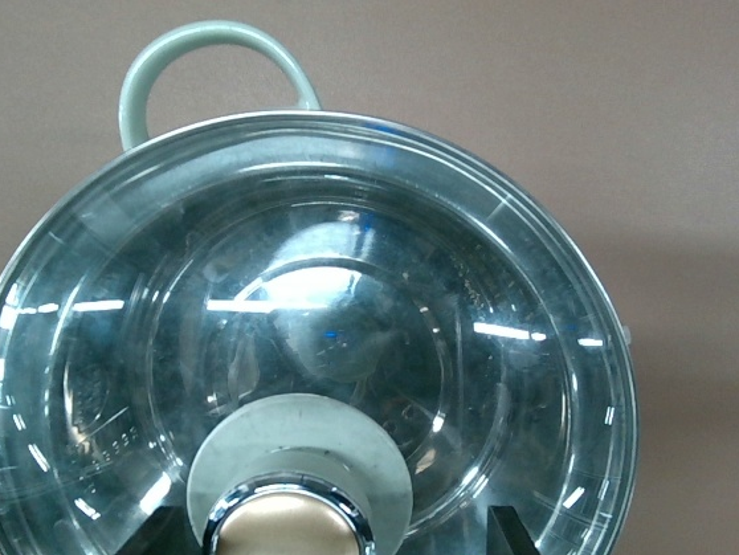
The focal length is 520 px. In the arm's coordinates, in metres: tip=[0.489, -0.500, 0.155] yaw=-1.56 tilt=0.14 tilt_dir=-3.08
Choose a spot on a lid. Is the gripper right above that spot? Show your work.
Lid: pixel (343, 258)
Going straight down, the gripper lands at: (337, 517)
Error right in the picture ≈ 0.003 m
Error up in the picture ≈ 0.078 m
Picture right, in the arm's axes = (cos(yaw), sin(yaw)) = (cos(-1.56), sin(-1.56)) = (0.011, -1.000)
Picture up, in the arm's axes = (-sin(yaw), cos(yaw)) = (1.000, 0.011)
Move = error right × picture right + error up × picture up = 0.003 × (0.011, -1.000) + 0.078 × (1.000, 0.011) = (0.078, -0.002) m
Goal = tip + move = (0.489, -0.500) + (0.078, -0.002) = (0.567, -0.502) m
Distance to move = √(0.078² + (-0.002)²) = 0.078 m
Lined up (within 0.02 m)? 0.078 ≥ 0.02, so no
